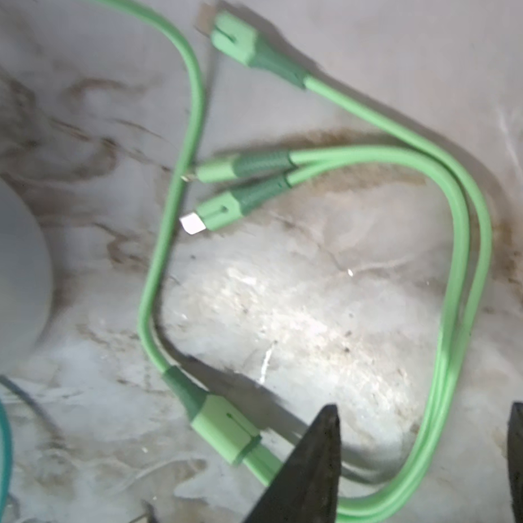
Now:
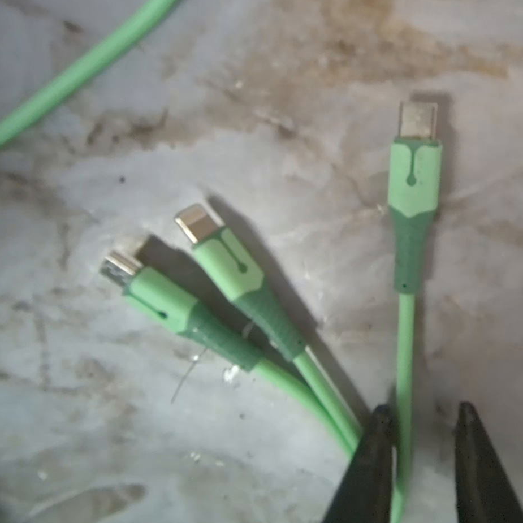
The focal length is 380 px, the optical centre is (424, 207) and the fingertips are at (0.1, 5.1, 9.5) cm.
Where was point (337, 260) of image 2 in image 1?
[324, 306]
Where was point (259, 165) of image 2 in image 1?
[273, 246]
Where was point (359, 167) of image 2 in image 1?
[334, 245]
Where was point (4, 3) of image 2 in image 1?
[130, 158]
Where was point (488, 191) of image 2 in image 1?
[420, 258]
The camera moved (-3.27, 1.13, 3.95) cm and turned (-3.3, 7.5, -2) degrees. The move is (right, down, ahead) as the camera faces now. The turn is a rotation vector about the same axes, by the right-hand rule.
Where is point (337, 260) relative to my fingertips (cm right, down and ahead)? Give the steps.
In image 1: (324, 306)
Lens distortion: small
With the camera's turn undone = (324, 306) rotated by (3.3, -7.5, 2) degrees = (267, 282)
Parallax in x = 267 - 337 = -70 px
Pixels from centre = 267 - 424 = -157 px
Depth = (focal length * move right - pixels from centre * move ahead) / parallax = (380 * (-3.27) - (-157) * 3.95) / (-70) = (-1242.6 - (-620.15)) / (-70) = -622.45 / (-70) = 8.9 cm
Right of the camera = (x - centre x) * depth / focal length = (337 - 424) * 8.9 / 380 = -2.0 cm
Down from the camera = (y - centre y) * depth / focal length = (260 - 207) * 8.9 / 380 = 1.2 cm
Offset = (right, down, depth) - fingertips = (-2.0, 1.2, 8.9) - (0.1, 5.1, 9.5) = (-2.1, -3.9, -0.6) cm
Between the fingers? no
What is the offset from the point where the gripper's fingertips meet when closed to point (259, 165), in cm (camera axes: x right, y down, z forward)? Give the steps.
In image 1: (273, 246)
Lens distortion: small, but non-square pixels can throw off triangulation
Depth by eye: about 8.3 cm
Right of the camera = (x - centre x) * depth / focal length = (259 - 424) * 8.3 / 380 = -3.6 cm
Down from the camera = (y - centre y) * depth / focal length = (165 - 207) * 8.3 / 380 = -0.9 cm
Offset = (right, down, depth) - fingertips = (-3.6, -0.9, 8.3) - (0.1, 5.1, 9.5) = (-3.7, -6.0, -1.2) cm
Between the fingers? no
